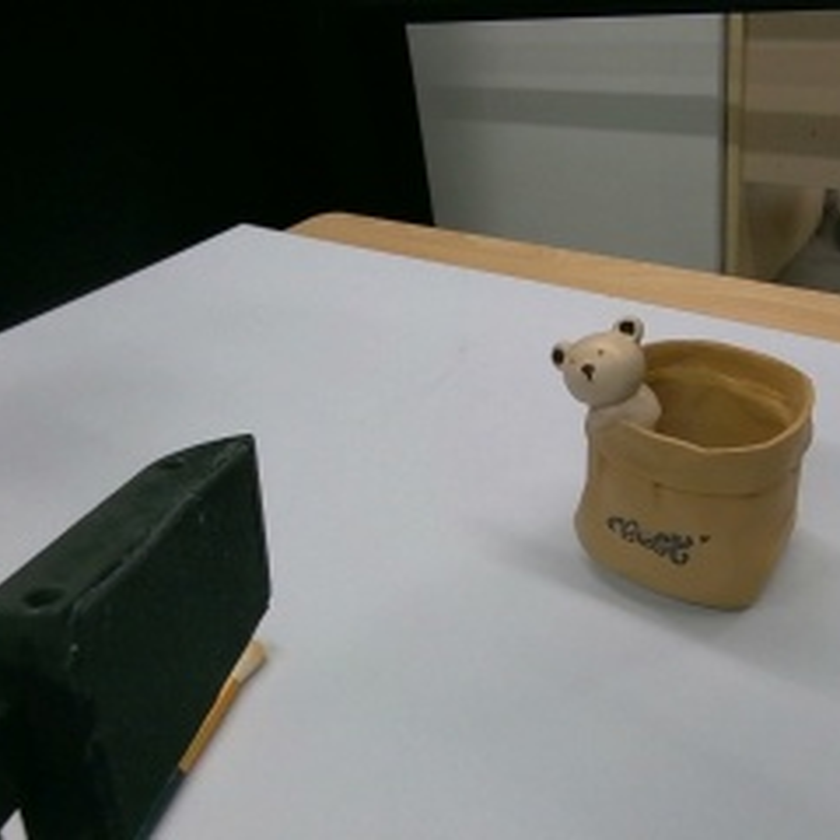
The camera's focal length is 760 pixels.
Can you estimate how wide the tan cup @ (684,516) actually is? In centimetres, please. Around 7.1 centimetres across.
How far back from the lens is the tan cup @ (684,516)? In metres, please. Around 0.257 metres.
